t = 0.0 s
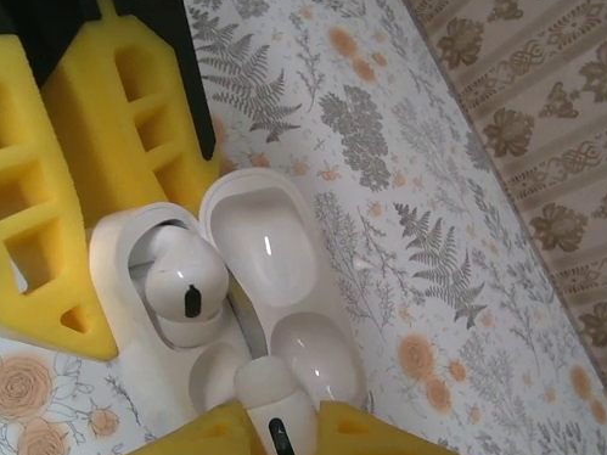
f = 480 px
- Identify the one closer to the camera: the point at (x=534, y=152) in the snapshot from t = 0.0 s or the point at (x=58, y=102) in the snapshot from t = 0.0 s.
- the point at (x=58, y=102) in the snapshot from t = 0.0 s
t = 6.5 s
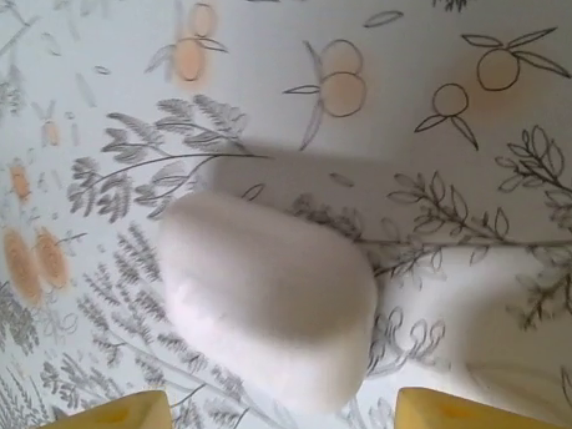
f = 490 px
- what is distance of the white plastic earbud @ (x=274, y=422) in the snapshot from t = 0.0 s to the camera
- approx. 8.3 centimeters
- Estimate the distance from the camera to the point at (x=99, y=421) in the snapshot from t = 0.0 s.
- approx. 29.9 centimeters
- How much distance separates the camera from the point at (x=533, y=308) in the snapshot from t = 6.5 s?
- approx. 8.6 centimeters
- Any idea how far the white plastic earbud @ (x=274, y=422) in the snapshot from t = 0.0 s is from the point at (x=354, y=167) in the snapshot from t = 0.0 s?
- approx. 44.3 centimeters
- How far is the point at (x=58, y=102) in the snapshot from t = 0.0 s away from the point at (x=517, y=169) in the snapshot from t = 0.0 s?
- approx. 66.6 centimeters
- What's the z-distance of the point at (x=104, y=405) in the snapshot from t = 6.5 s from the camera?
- approx. 8.2 centimeters
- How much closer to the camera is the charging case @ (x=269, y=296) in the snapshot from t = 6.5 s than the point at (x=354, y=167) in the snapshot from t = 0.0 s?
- 41.2 centimeters
